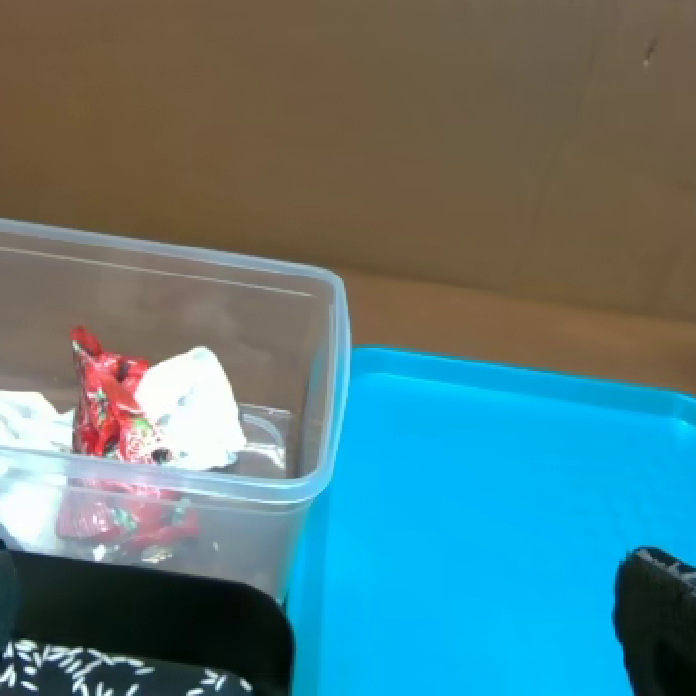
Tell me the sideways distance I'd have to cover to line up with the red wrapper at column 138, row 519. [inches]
2.5 to the left
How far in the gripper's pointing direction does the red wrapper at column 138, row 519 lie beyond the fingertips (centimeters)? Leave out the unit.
9.9
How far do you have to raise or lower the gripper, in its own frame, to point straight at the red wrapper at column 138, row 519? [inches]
3.0 down
